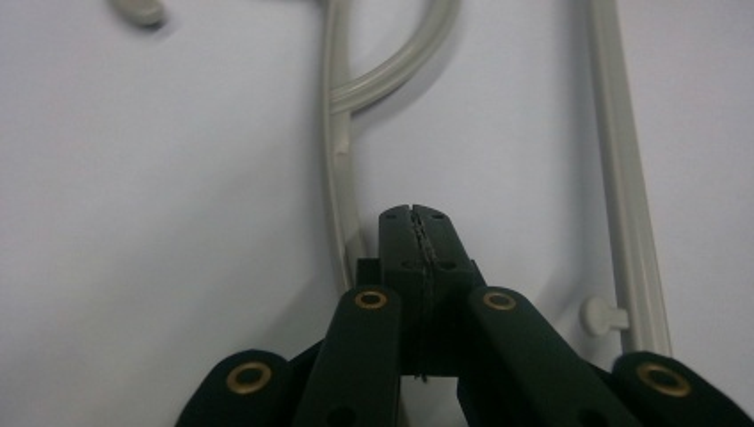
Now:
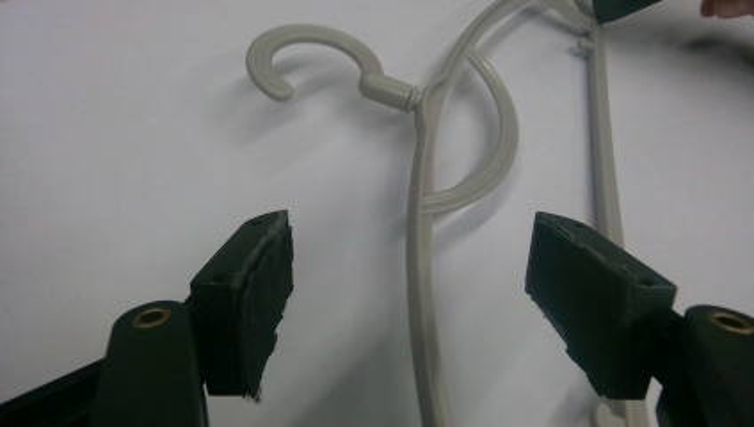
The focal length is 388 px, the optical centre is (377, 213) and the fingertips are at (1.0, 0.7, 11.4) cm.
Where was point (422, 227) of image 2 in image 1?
[330, 130]
